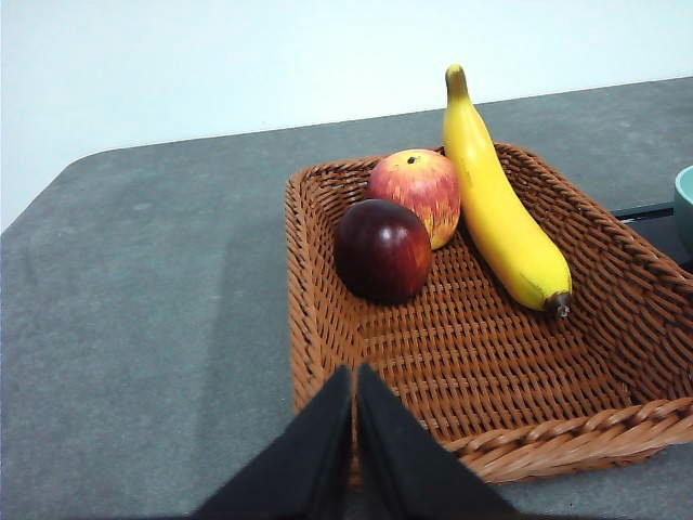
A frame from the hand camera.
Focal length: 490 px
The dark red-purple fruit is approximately 6 cm in width.
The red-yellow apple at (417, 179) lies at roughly 34 cm from the camera.
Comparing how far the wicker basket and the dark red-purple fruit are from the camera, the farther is the dark red-purple fruit.
